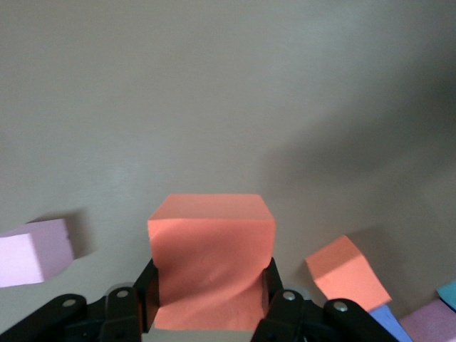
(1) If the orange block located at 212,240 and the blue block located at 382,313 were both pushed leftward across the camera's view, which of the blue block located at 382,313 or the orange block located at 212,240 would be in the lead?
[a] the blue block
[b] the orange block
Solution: [b]
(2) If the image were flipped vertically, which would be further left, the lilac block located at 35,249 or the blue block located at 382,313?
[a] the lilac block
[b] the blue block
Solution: [a]
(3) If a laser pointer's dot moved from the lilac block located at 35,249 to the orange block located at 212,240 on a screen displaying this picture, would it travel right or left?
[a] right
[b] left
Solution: [a]
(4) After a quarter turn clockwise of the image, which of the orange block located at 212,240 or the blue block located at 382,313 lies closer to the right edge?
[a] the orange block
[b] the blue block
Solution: [a]
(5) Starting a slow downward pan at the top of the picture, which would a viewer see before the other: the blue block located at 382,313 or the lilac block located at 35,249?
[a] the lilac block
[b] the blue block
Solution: [a]
